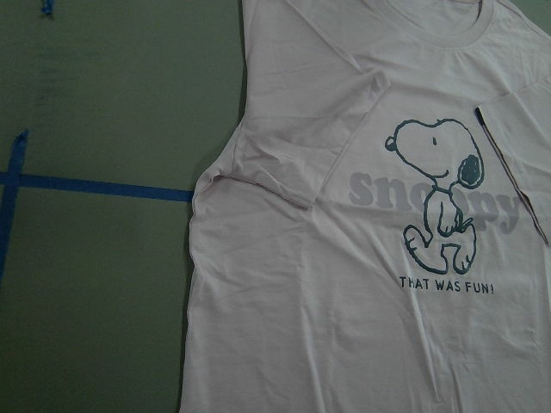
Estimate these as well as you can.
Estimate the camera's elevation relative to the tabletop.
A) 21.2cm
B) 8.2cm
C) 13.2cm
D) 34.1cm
D)

